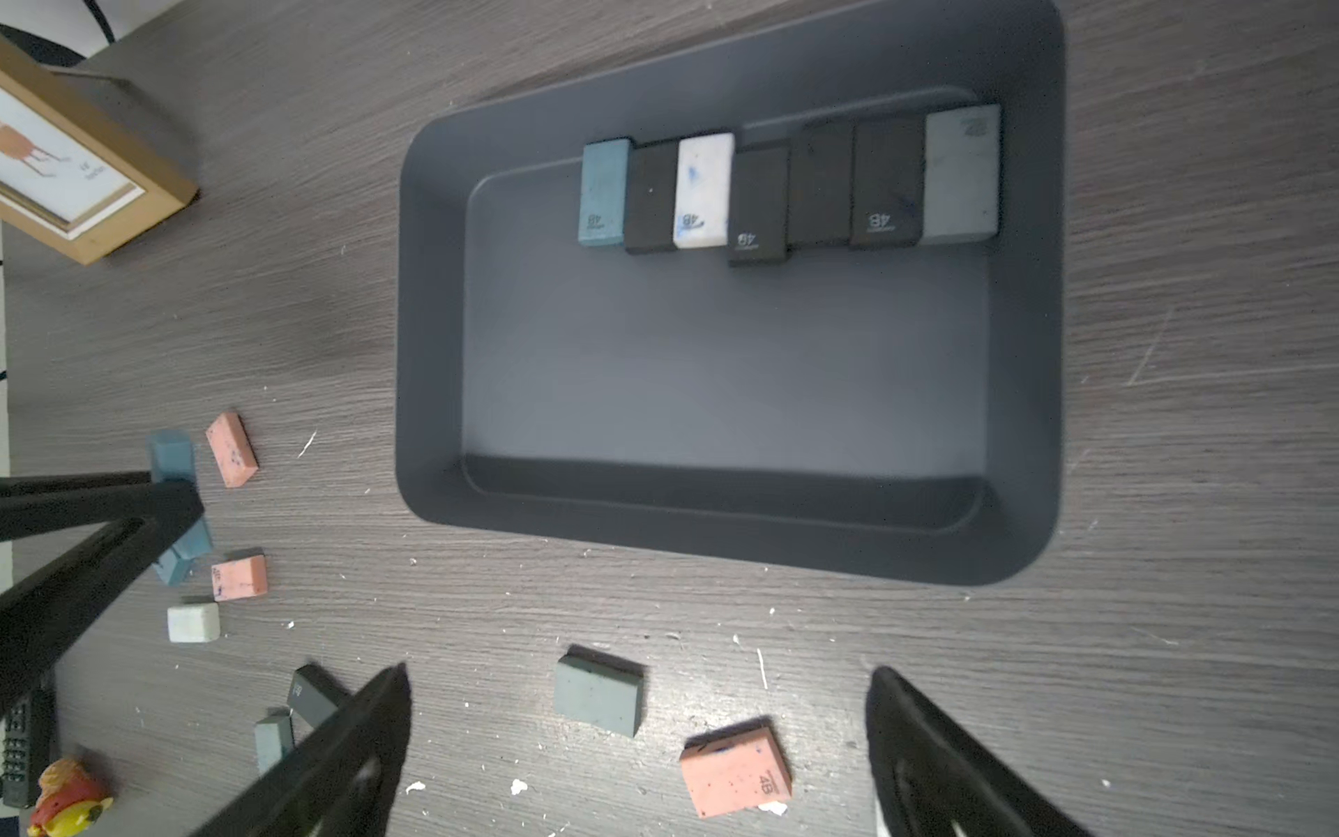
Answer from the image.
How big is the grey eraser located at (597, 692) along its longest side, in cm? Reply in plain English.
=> Probably 4.5 cm.
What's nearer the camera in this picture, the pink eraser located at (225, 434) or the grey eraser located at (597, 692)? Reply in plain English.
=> The grey eraser is closest.
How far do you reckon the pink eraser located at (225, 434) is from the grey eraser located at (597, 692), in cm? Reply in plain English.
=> That's roughly 31.7 cm.
